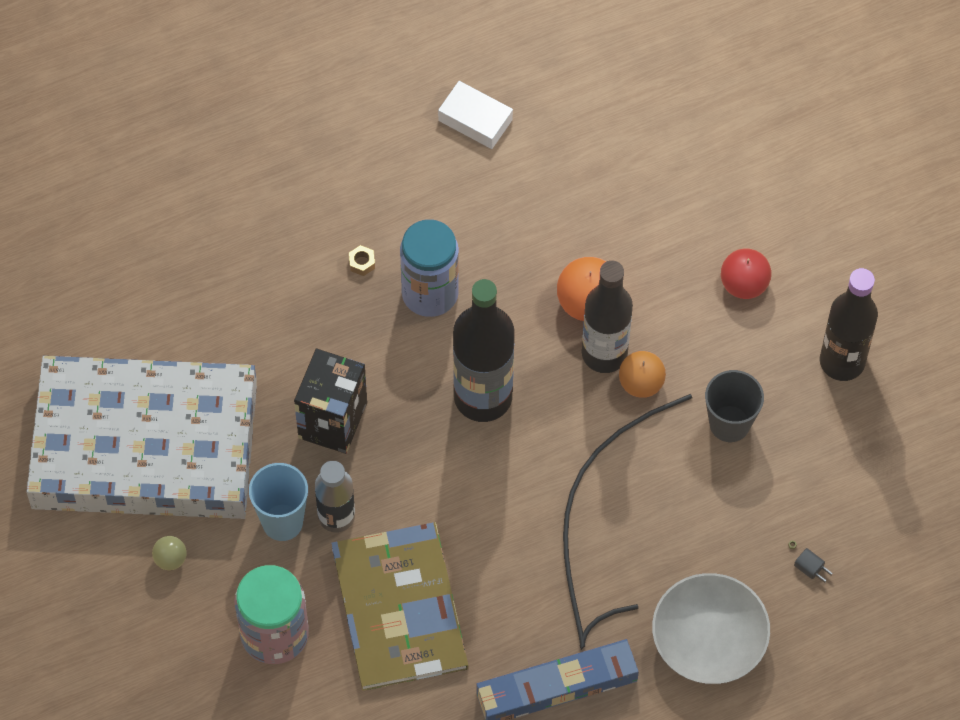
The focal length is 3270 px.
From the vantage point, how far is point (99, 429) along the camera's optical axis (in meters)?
4.12

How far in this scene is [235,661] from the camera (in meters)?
4.05

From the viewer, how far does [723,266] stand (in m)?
4.24

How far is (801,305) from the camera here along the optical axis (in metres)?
4.27

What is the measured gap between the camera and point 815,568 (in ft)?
13.41

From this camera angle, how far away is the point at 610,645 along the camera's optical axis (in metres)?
4.02

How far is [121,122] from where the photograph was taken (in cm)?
437.9

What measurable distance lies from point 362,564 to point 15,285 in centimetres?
60.9

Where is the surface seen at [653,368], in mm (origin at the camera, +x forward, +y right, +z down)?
(4167, 221, 11)

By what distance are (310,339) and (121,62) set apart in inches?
19.40

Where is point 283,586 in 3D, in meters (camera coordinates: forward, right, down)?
(3.952, -0.238, 0.274)

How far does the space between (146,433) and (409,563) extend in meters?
0.37

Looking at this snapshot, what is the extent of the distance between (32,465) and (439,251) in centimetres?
57.8

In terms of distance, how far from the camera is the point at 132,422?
412.8 centimetres

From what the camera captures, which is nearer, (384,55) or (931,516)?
(931,516)

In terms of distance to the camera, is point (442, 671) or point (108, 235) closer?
point (442, 671)

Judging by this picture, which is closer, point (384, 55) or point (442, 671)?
point (442, 671)
